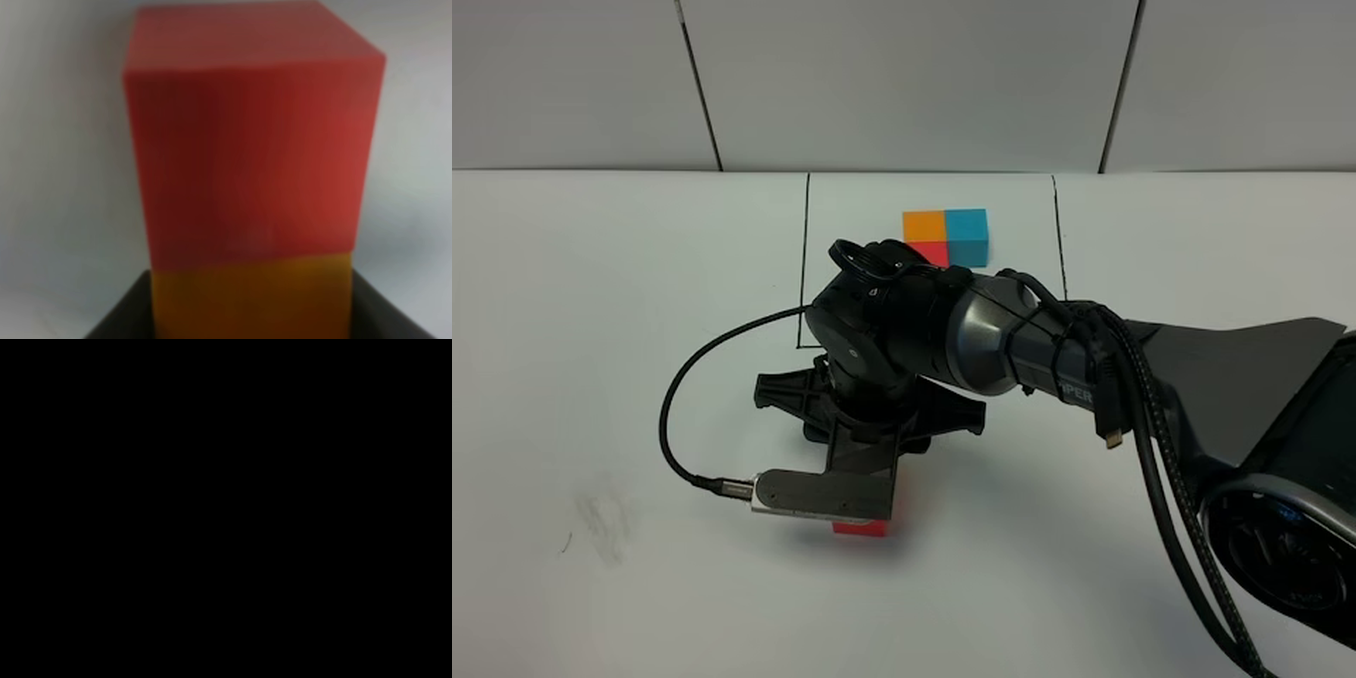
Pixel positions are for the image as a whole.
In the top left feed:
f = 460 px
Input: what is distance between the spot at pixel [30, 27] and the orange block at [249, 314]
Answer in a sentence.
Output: They're about 3.1 in apart.
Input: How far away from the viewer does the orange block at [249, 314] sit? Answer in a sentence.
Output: Its depth is about 4.1 in.
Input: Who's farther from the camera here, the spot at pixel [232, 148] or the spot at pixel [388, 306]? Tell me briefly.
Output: The spot at pixel [388, 306].
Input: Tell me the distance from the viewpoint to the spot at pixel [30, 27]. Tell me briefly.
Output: 4.0 in from the camera.
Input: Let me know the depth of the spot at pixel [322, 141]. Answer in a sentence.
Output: It's roughly 3.4 in from the lens.
